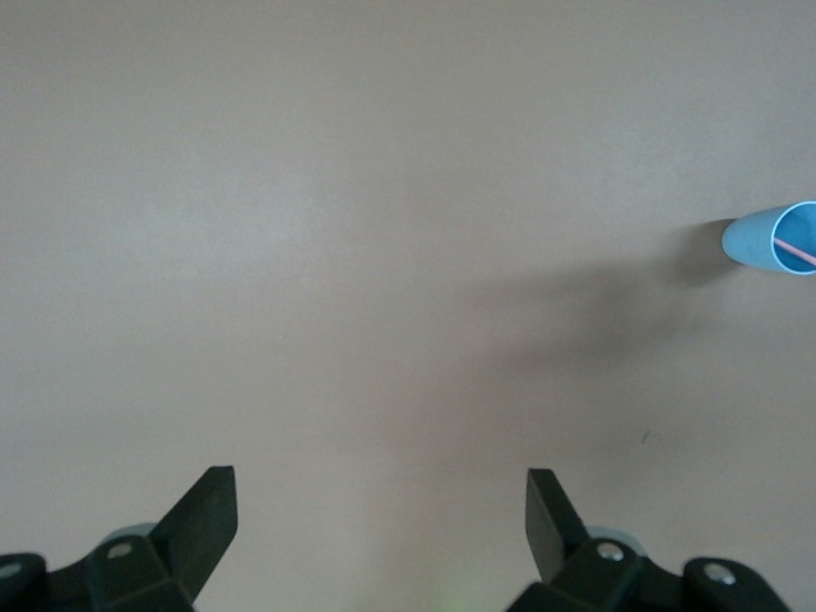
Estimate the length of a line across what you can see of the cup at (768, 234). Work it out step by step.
Actual size ≈ 6.8 cm
Edges: (768, 209), (768, 269)
Size in the image = 269 − 209 = 60 px
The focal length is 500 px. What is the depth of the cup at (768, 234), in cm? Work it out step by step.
Depth = focal length × actual size / size in the image = 500 × 6.8 / 60 = 56.7 cm
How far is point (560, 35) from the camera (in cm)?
58.8
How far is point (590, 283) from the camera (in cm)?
63.2
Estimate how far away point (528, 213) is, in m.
0.619
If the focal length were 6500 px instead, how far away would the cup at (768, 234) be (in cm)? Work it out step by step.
Depth = focal length × actual size / size in the image = 6500 × 6.8 / 60 = 736.7 cm
